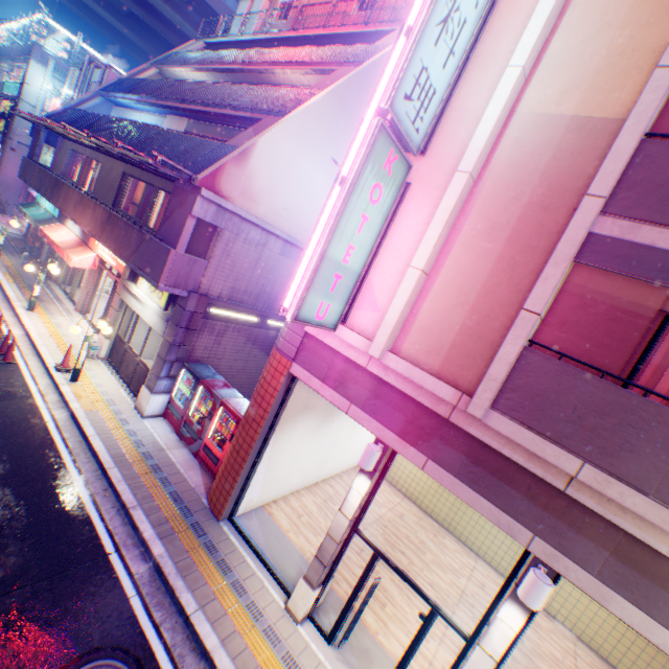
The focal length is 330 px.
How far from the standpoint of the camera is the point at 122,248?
1094 cm

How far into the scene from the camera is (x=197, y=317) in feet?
34.9

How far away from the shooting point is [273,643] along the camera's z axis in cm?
625

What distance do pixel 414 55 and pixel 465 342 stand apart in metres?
4.44

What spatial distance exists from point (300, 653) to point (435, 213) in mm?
8472

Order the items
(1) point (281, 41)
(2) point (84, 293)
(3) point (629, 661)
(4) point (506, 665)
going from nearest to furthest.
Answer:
(4) point (506, 665) < (3) point (629, 661) < (2) point (84, 293) < (1) point (281, 41)

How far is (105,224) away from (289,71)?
31.2 feet

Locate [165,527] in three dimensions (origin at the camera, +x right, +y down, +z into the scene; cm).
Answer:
(-379, 433, 750)

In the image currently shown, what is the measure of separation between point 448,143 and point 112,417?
11.4 metres

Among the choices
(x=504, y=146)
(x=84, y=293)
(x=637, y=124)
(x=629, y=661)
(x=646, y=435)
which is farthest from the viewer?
(x=84, y=293)

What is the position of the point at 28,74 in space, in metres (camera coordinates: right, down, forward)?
(-22.91, -19.46, 25.06)

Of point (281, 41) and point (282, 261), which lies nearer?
point (282, 261)

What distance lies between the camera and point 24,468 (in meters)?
7.57

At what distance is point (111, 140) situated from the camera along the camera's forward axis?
13258 millimetres

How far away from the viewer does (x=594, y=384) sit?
4.49 m

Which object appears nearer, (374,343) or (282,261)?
(374,343)

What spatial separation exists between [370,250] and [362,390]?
107 inches

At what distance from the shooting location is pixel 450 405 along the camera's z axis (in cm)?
555

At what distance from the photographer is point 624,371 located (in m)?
5.47

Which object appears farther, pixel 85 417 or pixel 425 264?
pixel 85 417

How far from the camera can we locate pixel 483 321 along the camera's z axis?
217 inches

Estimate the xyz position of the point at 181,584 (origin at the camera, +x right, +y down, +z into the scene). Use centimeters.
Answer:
(-298, 487, 651)

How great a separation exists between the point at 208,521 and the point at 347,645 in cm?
402
